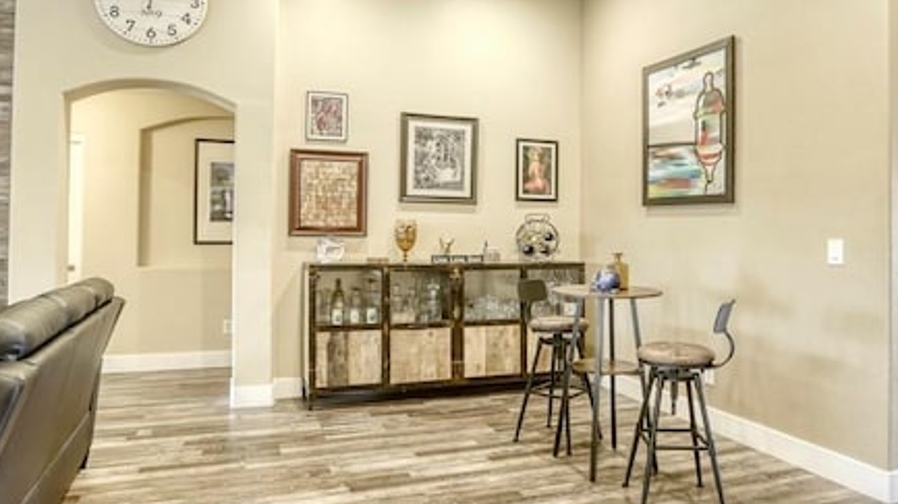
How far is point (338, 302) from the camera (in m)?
4.801
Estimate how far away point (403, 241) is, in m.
5.090
